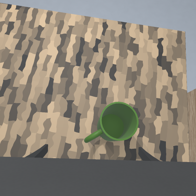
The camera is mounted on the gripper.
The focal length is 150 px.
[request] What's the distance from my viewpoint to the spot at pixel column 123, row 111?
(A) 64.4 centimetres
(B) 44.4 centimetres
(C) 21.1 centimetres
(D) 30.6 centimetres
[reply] D
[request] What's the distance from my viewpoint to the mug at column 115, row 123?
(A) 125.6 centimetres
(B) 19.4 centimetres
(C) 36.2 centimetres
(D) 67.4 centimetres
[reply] C
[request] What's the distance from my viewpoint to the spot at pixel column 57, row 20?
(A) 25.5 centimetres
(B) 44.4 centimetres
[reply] B
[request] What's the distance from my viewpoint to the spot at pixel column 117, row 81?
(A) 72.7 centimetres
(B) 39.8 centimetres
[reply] B
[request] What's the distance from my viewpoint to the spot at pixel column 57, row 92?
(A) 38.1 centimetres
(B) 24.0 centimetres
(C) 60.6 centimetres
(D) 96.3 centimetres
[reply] A
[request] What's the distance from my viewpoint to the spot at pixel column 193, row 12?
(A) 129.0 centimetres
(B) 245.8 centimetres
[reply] A
